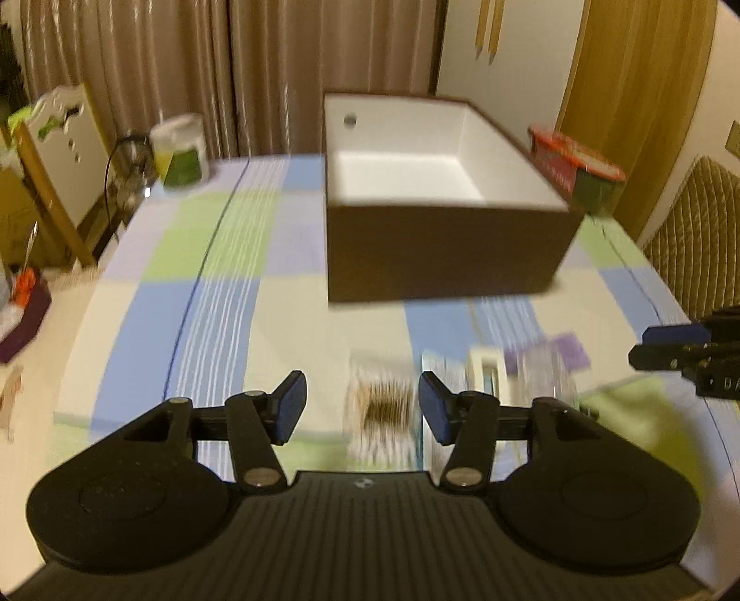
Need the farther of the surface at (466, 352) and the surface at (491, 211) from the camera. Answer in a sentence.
Of the surface at (466, 352) and the surface at (491, 211), the more distant from the viewpoint is the surface at (466, 352).
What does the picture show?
A black two-armed robot base faces a table holding an open brown box with a white interior, several small items and a red-lidded tub, with chairs and curtains around it.
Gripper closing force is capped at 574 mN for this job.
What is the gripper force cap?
574 mN
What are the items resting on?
They are on a table with a pastel checked covering.
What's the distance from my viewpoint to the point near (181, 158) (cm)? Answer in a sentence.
The point near (181, 158) sits 40 cm from the camera.
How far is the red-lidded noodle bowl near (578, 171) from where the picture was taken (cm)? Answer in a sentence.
Measured from the camera, the red-lidded noodle bowl near (578, 171) is 43 cm away.
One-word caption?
Robotics
